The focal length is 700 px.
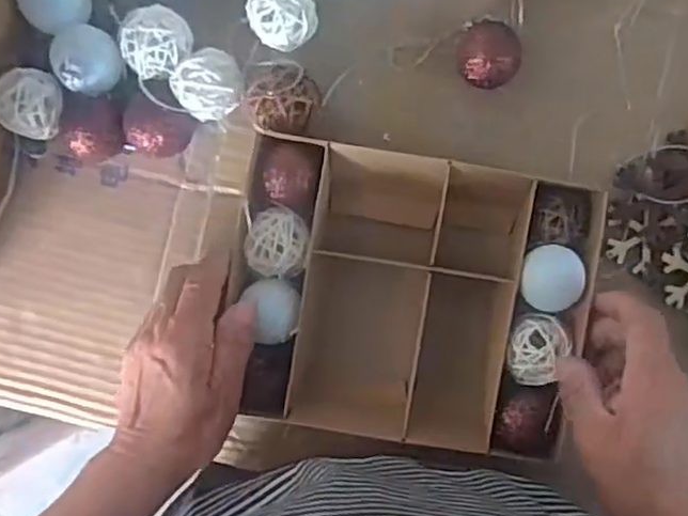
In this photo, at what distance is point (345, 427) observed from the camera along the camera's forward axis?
16.94 inches

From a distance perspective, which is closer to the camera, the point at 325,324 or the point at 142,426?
the point at 142,426

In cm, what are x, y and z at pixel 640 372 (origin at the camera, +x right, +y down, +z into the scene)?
(15.1, 5.8, 34.0)

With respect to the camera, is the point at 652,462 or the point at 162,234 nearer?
the point at 652,462

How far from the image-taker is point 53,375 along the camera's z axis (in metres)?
0.461

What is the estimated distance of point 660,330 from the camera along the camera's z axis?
342 mm

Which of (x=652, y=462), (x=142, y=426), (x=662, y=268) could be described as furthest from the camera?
(x=662, y=268)

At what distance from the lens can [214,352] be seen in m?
0.380

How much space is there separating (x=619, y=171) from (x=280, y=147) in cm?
20.6

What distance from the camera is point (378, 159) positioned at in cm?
40.9

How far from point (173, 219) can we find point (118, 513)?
7.12 inches

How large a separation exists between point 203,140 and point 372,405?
195mm

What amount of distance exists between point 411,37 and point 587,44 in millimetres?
107

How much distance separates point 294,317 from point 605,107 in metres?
0.230

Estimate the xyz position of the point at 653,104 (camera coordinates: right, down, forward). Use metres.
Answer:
(0.193, -0.096, 0.426)

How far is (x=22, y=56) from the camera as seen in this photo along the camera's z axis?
0.449 m

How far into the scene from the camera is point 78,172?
45.8cm

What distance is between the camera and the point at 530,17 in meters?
0.427

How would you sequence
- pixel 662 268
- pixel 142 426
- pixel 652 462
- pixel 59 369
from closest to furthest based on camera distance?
1. pixel 652 462
2. pixel 142 426
3. pixel 662 268
4. pixel 59 369

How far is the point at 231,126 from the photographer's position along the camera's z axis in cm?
43.2

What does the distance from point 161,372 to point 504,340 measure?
191 millimetres

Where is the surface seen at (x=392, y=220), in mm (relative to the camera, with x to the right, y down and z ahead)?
(30, -22, 427)

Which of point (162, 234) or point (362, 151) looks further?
point (162, 234)
